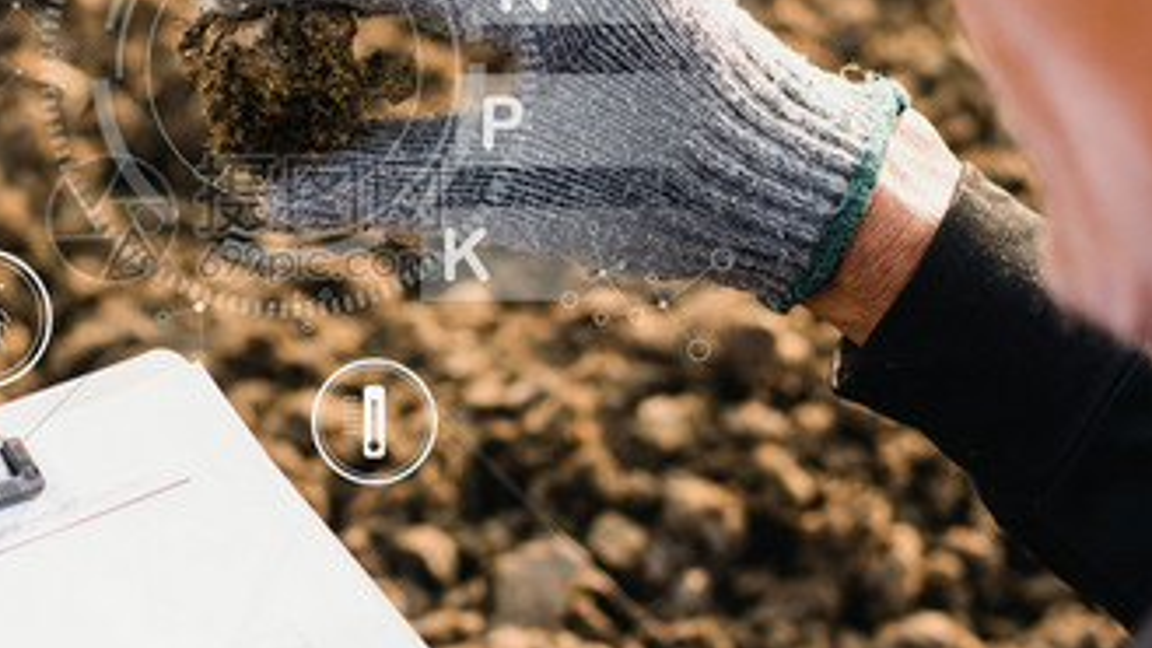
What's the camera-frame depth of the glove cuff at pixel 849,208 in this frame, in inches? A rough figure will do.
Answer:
About 33 in.
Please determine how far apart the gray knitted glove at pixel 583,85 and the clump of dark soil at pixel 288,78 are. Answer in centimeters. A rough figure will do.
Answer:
About 9 cm.
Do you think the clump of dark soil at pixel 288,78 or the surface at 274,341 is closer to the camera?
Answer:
The clump of dark soil at pixel 288,78.
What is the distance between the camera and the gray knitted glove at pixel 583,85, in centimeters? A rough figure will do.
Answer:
About 83 cm.
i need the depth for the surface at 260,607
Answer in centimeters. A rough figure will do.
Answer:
About 78 cm.
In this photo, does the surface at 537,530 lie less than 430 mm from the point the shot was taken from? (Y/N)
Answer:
N.
